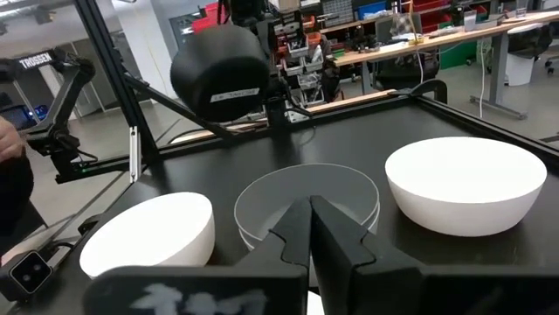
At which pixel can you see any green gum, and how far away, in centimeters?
Green gum not found
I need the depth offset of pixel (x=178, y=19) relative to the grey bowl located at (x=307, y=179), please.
About 428.0 cm
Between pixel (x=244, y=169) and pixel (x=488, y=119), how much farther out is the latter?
About 196.6 cm
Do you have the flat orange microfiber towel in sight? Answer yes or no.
No
